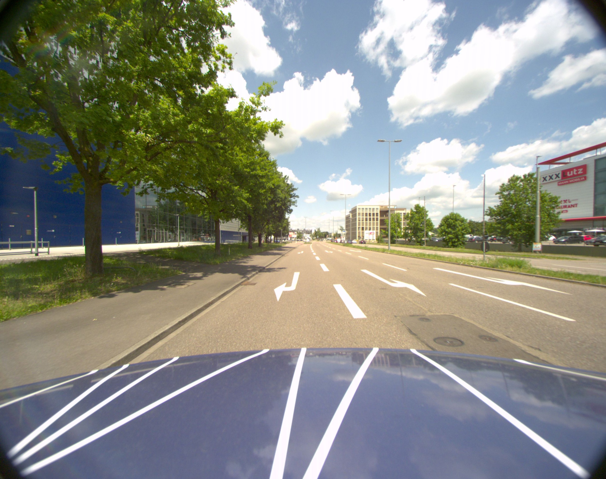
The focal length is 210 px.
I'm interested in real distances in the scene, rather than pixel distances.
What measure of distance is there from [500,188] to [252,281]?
35511 millimetres

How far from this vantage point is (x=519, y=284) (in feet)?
23.3

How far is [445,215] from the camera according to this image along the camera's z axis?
133 ft

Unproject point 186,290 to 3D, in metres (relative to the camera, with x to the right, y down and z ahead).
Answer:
(-3.81, 1.57, 6.89)

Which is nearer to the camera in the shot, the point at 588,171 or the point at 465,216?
the point at 465,216

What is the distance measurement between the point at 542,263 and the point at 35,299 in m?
26.3

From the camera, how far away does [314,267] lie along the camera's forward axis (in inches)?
510

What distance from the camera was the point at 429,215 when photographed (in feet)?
170

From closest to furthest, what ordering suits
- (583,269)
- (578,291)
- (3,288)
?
(578,291)
(3,288)
(583,269)

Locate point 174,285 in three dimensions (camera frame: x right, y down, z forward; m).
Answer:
(-4.65, 1.56, 7.64)

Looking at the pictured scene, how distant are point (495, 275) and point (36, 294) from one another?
51.8 ft

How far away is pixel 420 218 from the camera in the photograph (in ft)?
169

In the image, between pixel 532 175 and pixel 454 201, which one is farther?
pixel 454 201

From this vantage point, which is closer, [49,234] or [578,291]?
[578,291]

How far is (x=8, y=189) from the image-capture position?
16927 mm

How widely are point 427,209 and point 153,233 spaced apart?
2258 inches

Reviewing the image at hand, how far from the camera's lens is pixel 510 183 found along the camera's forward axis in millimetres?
27611

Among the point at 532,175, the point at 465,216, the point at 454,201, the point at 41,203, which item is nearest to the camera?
the point at 41,203

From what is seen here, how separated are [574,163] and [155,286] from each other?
113 meters

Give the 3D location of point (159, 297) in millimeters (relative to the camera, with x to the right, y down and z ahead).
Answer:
(-4124, 1579, 6076)

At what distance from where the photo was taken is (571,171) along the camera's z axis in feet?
226

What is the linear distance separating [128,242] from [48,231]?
29.6ft

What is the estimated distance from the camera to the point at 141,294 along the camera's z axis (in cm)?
637
